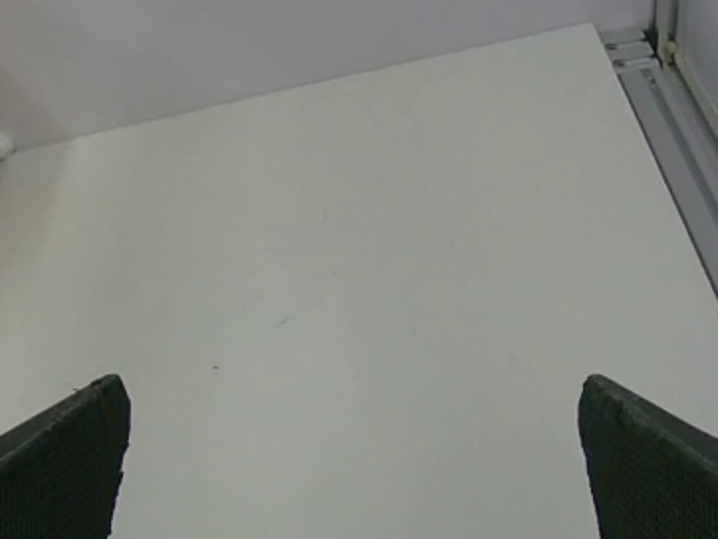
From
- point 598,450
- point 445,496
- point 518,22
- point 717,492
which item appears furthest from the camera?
point 518,22

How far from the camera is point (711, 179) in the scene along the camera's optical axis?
0.665m

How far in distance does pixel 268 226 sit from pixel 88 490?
59.8 cm

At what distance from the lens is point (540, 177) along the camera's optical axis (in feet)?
2.239

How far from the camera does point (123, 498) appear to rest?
1.863 ft

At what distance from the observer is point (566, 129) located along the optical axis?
2.344 ft

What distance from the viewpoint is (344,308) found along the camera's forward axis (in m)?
0.636

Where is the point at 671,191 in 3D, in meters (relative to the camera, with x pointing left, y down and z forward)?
(-0.262, -0.066, 0.650)

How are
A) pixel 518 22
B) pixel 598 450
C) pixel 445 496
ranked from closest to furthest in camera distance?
1. pixel 598 450
2. pixel 445 496
3. pixel 518 22

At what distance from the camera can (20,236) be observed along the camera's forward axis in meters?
0.791

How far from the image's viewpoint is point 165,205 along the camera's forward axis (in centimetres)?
77.2

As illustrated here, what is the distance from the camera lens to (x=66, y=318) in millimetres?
702

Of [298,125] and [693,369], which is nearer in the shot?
[693,369]

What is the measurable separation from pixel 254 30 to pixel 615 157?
0.382 m

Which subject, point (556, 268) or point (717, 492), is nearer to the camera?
point (717, 492)

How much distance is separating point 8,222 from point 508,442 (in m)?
0.573

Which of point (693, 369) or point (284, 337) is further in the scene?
point (284, 337)

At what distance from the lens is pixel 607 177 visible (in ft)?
2.180

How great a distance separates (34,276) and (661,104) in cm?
62.5

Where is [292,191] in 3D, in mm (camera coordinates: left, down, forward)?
(63, -75, 743)

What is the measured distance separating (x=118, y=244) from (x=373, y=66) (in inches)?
12.92

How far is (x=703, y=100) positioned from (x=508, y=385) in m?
0.372

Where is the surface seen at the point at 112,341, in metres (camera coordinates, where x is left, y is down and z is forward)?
(0.214, 0.063, 0.670)
